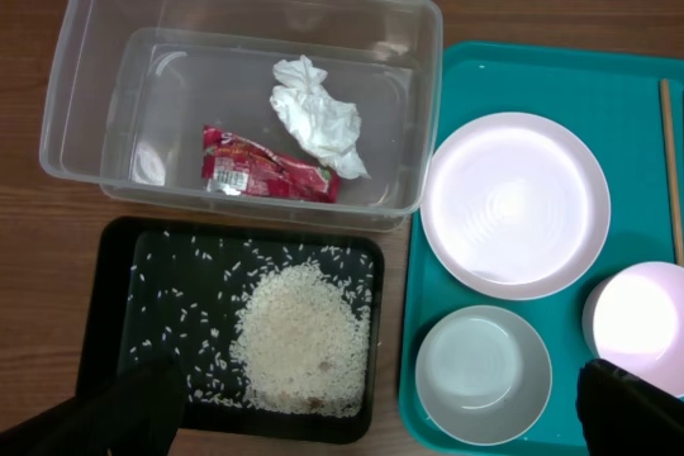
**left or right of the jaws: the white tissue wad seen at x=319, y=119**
left

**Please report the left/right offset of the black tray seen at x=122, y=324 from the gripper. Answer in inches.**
left by 10.3

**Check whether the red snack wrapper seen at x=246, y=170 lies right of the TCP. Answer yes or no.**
No.

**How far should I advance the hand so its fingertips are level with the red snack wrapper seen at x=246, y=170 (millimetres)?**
308

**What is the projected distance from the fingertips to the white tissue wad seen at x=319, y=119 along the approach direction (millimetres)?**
319

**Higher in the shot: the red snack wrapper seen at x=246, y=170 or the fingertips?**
The red snack wrapper seen at x=246, y=170.

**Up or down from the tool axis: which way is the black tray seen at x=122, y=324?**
down

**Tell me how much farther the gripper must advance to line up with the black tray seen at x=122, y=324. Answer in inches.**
10.0

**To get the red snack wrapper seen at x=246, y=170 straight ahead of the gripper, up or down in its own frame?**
down

